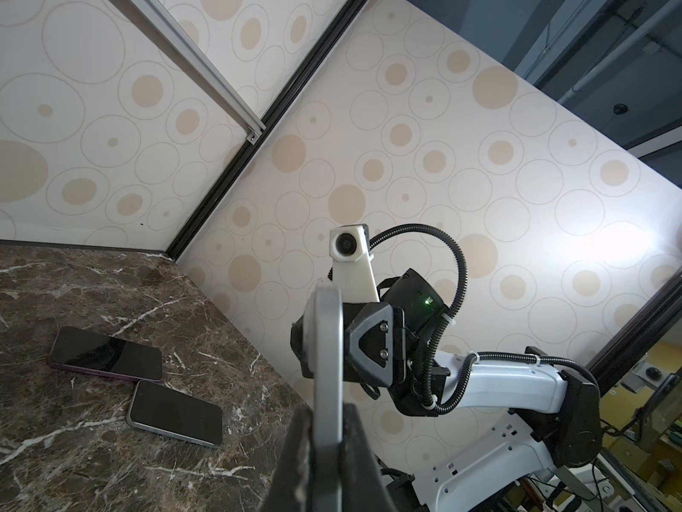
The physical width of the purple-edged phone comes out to 6.3 cm.
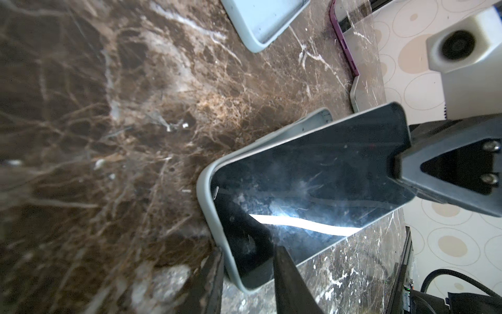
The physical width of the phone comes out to 7.1 cm.
